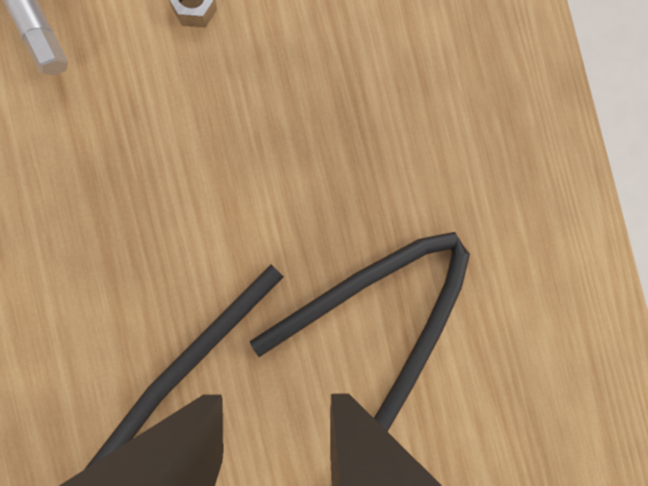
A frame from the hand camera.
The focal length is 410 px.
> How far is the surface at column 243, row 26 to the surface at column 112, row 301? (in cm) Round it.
10 centimetres.
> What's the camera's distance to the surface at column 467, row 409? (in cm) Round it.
14 centimetres.
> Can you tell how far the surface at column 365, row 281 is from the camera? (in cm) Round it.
13 centimetres.
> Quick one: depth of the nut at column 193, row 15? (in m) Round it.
0.13 metres.
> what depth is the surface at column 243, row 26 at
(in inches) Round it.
5 inches.
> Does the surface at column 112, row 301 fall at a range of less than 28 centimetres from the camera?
Yes.
